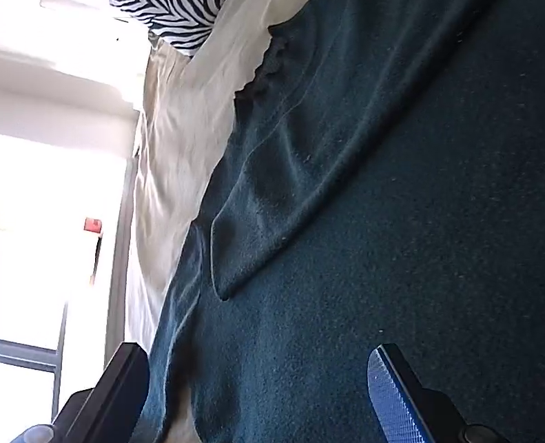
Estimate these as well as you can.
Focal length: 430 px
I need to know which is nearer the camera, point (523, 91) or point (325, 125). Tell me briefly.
Point (523, 91) is nearer.

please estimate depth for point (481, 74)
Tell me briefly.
The depth is 6.8 inches.

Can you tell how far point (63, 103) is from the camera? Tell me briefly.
85.0 inches.

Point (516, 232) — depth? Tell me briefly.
About 5.7 inches from the camera.

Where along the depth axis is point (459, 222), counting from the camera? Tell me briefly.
The camera is 6.8 inches from point (459, 222).

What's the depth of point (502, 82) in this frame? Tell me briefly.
I'd estimate 6.3 inches.

